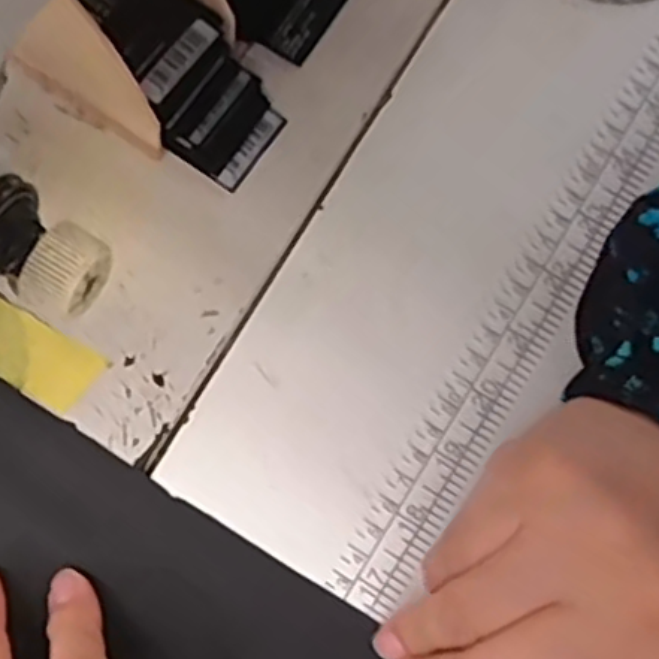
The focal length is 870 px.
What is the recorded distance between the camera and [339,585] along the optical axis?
0.292 m

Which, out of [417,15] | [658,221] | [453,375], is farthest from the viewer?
[417,15]

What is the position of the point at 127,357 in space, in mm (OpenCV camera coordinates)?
(-73, 11, 302)

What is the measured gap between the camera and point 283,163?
32.4cm

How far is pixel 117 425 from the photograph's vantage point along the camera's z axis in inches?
11.65

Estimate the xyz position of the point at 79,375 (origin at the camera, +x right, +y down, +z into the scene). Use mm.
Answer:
(-89, 17, 298)

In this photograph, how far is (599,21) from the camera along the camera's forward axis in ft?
1.143

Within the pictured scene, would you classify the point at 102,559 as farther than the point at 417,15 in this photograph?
No

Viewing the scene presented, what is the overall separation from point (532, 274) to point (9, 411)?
192 mm

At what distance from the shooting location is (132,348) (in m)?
0.303

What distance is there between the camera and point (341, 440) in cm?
30.3

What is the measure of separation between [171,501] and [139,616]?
40 millimetres

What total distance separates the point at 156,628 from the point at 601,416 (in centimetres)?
15.6

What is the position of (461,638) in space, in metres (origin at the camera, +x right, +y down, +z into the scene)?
(0.036, 0.088, 0.248)

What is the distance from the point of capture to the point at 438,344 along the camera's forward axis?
1.034 feet

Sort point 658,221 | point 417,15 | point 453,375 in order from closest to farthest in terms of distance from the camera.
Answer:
point 658,221 → point 453,375 → point 417,15

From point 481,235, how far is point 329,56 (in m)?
0.090

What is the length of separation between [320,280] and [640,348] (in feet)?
0.350

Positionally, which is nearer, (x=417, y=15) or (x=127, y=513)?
(x=127, y=513)

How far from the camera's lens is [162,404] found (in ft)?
0.984

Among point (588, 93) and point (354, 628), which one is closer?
point (354, 628)

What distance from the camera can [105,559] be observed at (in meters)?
0.284
